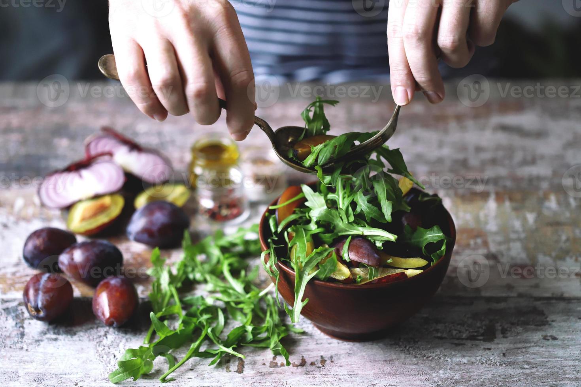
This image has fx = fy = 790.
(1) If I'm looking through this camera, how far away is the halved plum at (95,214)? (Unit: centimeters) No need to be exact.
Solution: 66 centimeters.
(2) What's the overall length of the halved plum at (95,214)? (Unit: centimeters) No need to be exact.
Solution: 5 centimeters.
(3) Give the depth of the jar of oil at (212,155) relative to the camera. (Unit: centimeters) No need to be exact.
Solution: 71 centimeters.
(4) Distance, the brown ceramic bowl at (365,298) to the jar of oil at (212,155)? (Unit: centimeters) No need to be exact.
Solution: 25 centimeters.
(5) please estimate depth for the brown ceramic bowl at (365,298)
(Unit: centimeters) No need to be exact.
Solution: 51 centimeters.
